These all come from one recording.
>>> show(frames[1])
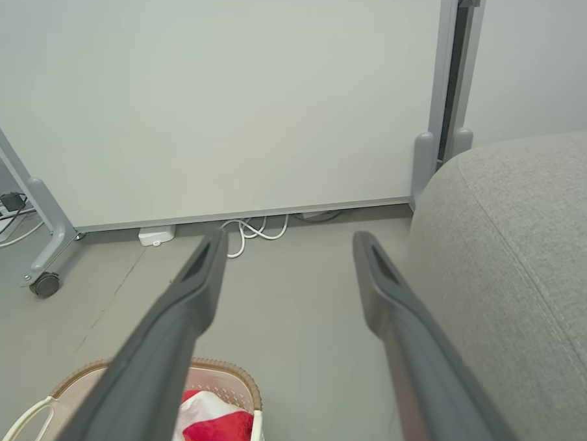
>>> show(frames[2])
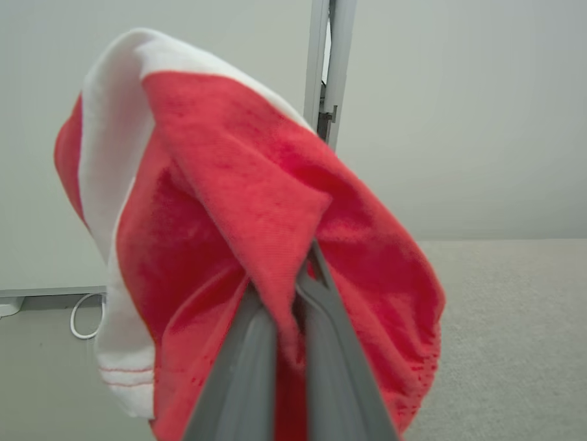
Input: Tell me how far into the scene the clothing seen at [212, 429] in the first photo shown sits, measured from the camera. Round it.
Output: 0.37 m
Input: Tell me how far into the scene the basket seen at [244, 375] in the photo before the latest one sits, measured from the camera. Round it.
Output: 0.39 m
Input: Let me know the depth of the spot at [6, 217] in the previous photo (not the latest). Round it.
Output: 1.13 m
